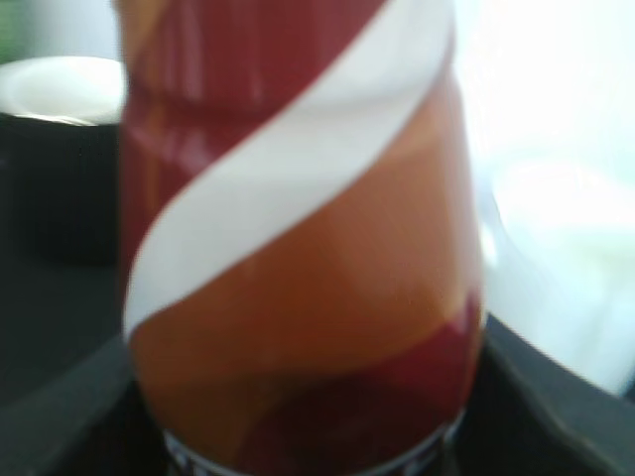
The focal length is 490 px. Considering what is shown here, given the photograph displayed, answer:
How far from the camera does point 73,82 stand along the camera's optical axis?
290mm

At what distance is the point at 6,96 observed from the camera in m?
0.26

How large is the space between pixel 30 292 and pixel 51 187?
70 mm

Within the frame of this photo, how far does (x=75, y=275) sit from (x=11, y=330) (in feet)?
0.12

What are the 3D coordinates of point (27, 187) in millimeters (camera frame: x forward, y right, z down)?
(281, -167, -18)

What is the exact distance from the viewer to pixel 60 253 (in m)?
0.25

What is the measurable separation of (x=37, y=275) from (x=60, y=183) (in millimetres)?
58

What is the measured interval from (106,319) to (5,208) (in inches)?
4.15

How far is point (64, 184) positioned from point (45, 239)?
0.03 metres

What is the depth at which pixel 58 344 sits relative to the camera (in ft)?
0.69

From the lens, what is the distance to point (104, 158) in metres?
0.26

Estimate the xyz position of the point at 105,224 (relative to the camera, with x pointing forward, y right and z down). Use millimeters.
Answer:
(270, -118, 3)

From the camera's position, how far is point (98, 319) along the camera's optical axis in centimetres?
22.2

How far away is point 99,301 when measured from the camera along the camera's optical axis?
0.752 feet

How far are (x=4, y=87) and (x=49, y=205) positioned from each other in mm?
68

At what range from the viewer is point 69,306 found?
0.23 meters

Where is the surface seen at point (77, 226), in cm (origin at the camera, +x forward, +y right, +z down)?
(26.7, -13.2, 0.4)

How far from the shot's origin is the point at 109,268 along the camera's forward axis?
24.7cm
